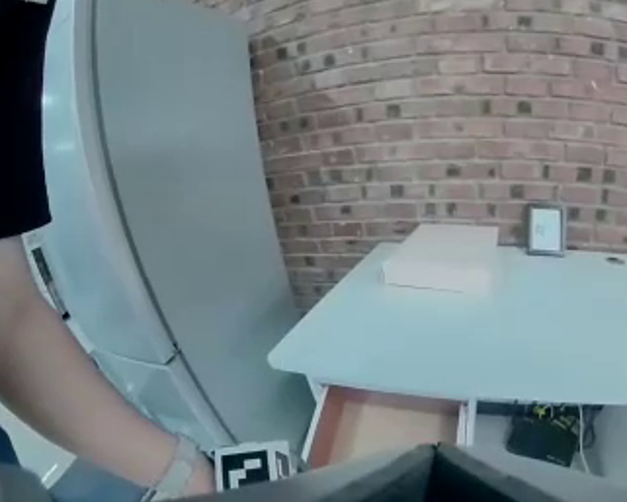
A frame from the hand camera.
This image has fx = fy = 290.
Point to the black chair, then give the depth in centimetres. I can't find the black chair in this picture.
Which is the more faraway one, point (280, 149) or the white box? point (280, 149)
